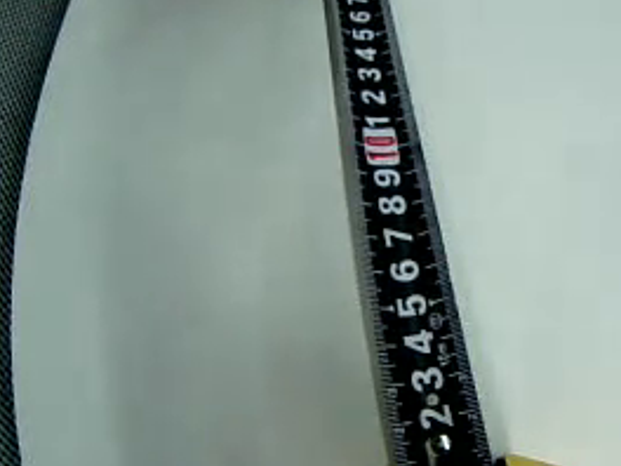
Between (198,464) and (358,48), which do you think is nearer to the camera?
(198,464)

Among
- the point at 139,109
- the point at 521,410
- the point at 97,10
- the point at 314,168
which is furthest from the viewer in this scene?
the point at 97,10

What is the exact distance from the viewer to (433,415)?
0.376ft

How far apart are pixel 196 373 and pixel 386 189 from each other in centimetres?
8.4

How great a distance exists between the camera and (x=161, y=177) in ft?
0.61

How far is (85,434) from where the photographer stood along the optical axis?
161 millimetres

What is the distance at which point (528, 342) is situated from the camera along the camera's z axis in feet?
0.41

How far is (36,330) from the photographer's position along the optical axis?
184 millimetres

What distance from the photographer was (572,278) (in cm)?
12.6

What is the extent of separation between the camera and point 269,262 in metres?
0.16

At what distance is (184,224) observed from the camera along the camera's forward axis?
6.85 inches

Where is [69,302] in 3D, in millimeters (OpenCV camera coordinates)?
(-98, 26, 181)

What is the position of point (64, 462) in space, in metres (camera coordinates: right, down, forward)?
(-0.101, 0.084, 0.161)

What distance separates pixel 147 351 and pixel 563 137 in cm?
15.6

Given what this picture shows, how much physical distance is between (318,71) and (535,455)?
14.8 centimetres

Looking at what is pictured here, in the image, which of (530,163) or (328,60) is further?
(328,60)

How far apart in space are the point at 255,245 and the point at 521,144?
3.59 inches
